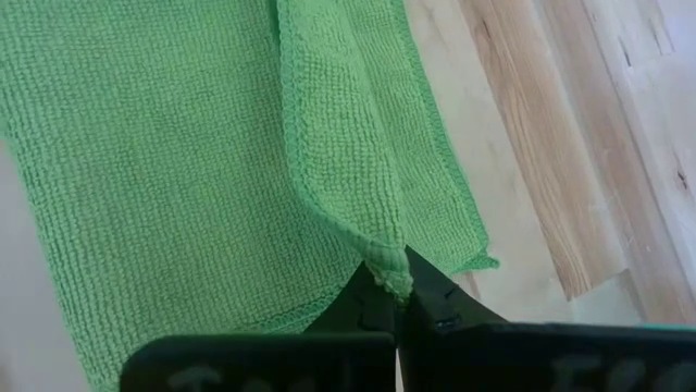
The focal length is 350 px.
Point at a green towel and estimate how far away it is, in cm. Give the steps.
Location: (223, 130)
Edges: (31, 205), (425, 80)
Size in the image = sqrt((425 - 31)^2 + (205 - 80)^2) = 413 px
Actual size: about 15.0 cm
Distance = focal length * actual size / size in the image = 350 * 15.0 / 413 = 12.7 cm
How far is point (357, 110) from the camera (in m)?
0.112
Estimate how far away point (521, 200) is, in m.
0.167
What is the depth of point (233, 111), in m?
0.130
